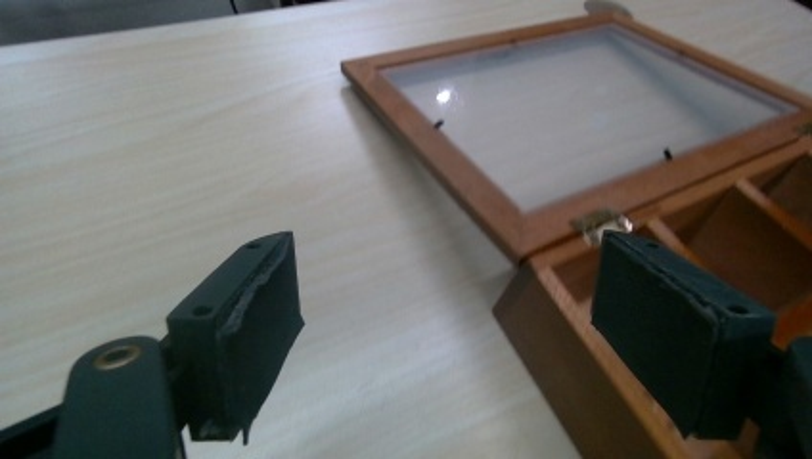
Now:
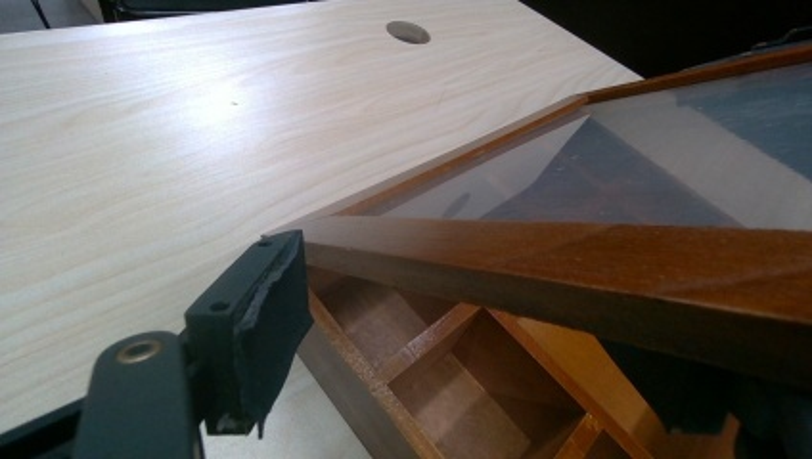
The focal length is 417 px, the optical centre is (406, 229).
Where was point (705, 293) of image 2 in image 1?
on the gripper
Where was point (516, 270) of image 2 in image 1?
on the gripper
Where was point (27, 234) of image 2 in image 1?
[276, 203]
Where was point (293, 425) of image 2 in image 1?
[520, 436]
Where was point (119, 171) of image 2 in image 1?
[343, 149]
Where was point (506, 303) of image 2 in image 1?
on the gripper
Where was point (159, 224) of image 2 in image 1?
[382, 206]
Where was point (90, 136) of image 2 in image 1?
[317, 113]
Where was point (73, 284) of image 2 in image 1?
[314, 256]
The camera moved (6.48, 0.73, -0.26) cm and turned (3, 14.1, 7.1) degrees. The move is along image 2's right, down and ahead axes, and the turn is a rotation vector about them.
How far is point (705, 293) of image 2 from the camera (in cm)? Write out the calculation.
Match in image 1: it moves with the camera, so can't triangulate
Depth ≈ 5.4 cm
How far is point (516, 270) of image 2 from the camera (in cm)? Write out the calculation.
Match in image 1: it moves with the camera, so can't triangulate
Depth ≈ 7.5 cm
